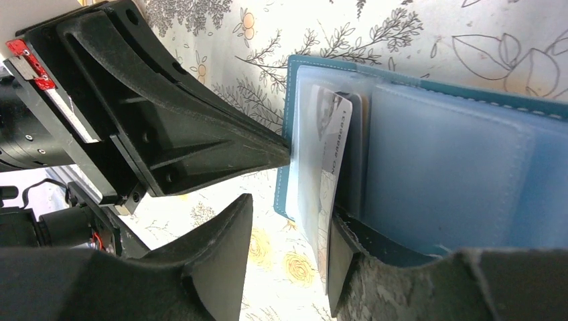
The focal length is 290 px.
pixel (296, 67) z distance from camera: 7 in
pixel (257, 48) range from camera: 7 in
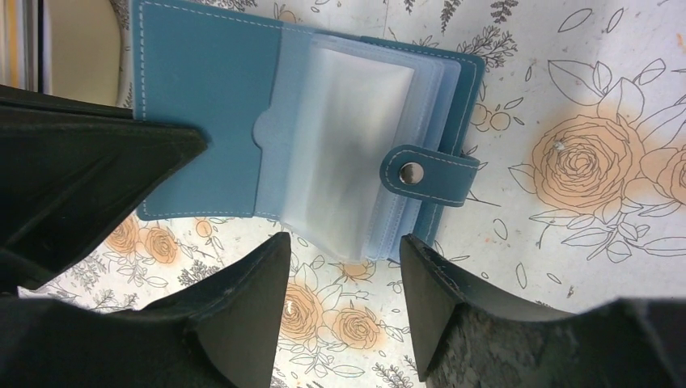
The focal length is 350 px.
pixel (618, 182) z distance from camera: 6 in
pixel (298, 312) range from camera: 8 in
